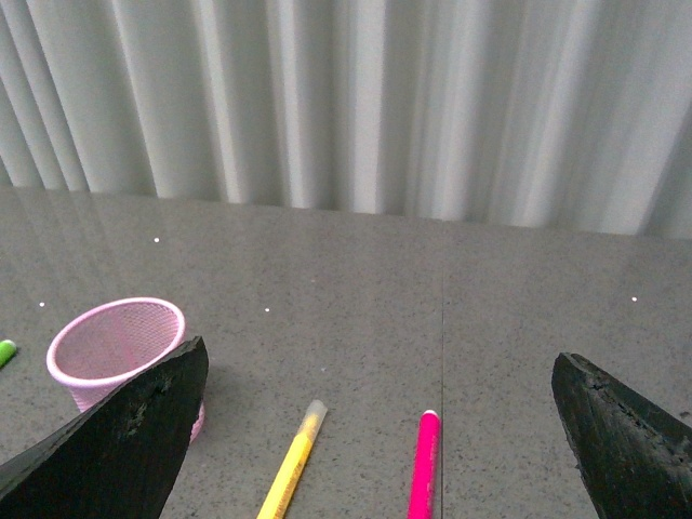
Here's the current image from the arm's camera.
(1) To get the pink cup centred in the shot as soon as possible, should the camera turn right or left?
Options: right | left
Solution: left
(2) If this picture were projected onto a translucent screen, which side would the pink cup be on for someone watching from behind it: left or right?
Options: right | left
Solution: right
